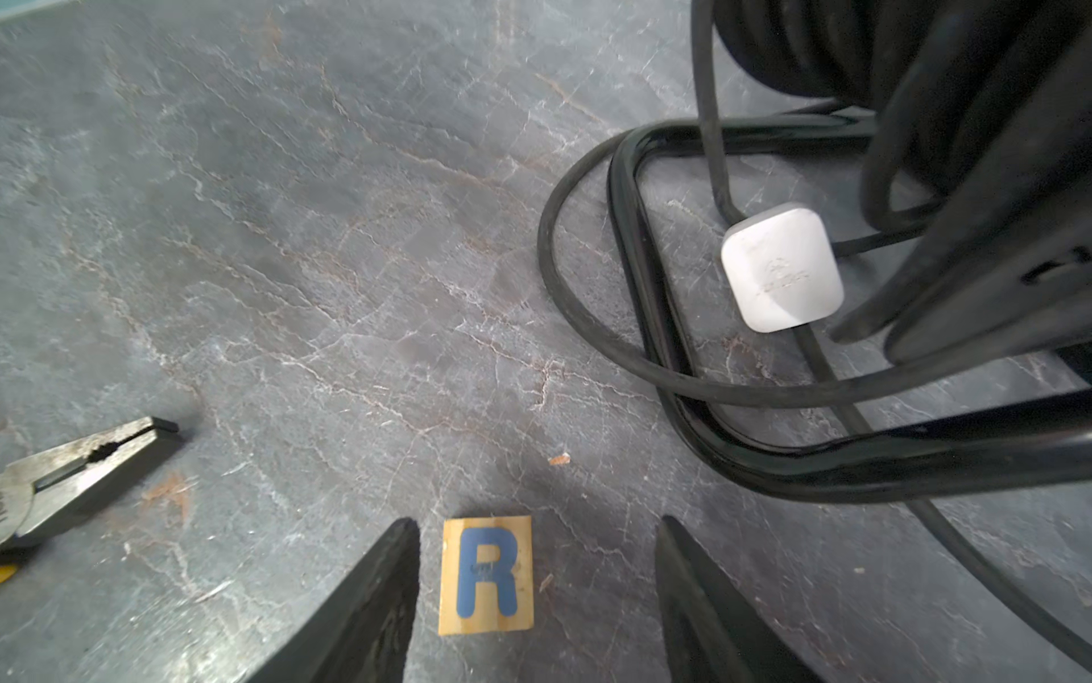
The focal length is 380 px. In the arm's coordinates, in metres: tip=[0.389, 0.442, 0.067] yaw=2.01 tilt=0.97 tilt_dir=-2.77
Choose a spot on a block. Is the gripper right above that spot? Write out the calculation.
Block: pixel (487, 581)
Where the gripper would land: (527, 551)
Gap right in the image ≈ -0.013 m
Gap up in the image ≈ -0.008 m
Image right, in the arm's axes = (cos(yaw), sin(yaw)) = (cos(2.01), sin(2.01)) = (-0.425, 0.905)
Image up, in the arm's axes = (-sin(yaw), cos(yaw)) = (-0.905, -0.425)
Move = gap right × image right + gap up × image up = -0.013 × (-0.425, 0.905) + (-0.008) × (-0.905, -0.425) = (0.013, -0.008) m
New position = tip + move = (0.389, 0.442) + (0.013, -0.008) = (0.402, 0.434) m
Distance to move = √(0.013² + (-0.008)²) = 0.015 m
Lined up (within 0.02 m)? 0.015 < 0.02, so yes
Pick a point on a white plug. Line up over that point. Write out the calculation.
White plug: pixel (775, 247)
Where the gripper would land: (527, 551)
Gap right in the image ≈ 0.106 m
Gap up in the image ≈ 0.109 m
Image right, in the arm's axes = (cos(yaw), sin(yaw)) = (cos(2.01), sin(2.01)) = (-0.425, 0.905)
Image up, in the arm's axes = (-sin(yaw), cos(yaw)) = (-0.905, -0.425)
Move = gap right × image right + gap up × image up = 0.106 × (-0.425, 0.905) + 0.109 × (-0.905, -0.425) = (-0.144, 0.050) m
New position = tip + move = (0.389, 0.442) + (-0.144, 0.050) = (0.245, 0.492) m
Distance to move = √((-0.144)² + 0.050²) = 0.152 m
Lined up already (within 0.02 m)? 0.152 ≥ 0.02, so no
